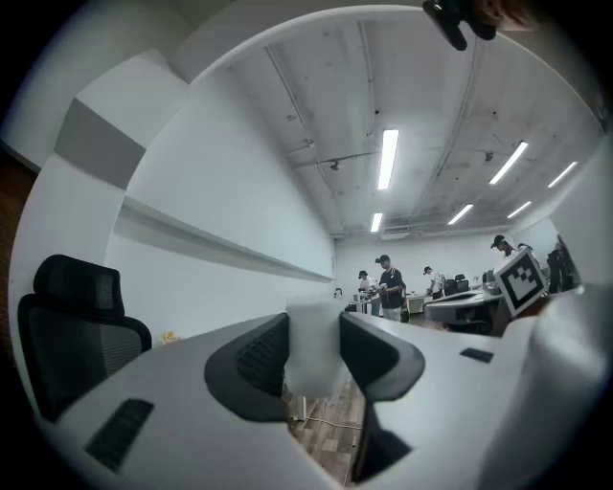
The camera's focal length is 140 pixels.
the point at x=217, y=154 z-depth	0.86 meters.
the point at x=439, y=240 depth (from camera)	4.33 meters.
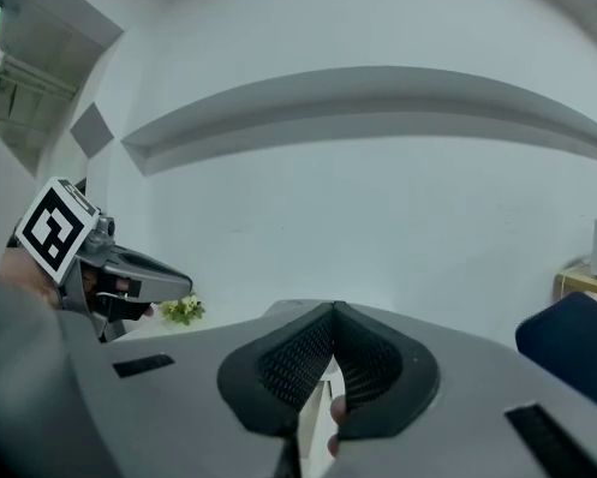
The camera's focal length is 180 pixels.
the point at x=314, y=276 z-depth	0.60 meters.
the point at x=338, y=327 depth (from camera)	0.10 meters.
